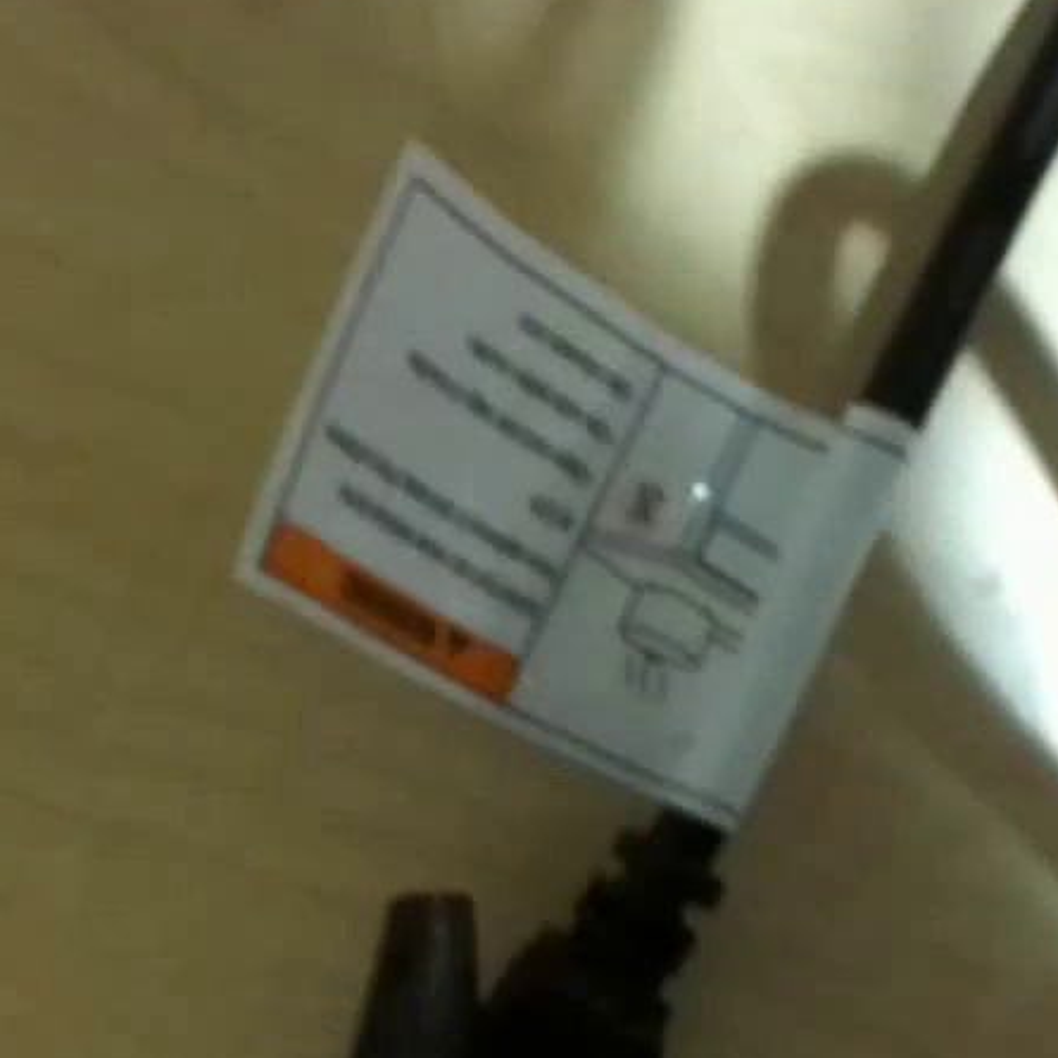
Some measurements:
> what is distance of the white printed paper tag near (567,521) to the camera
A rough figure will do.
About 19 cm
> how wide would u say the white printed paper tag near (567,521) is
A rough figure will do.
About 6 cm
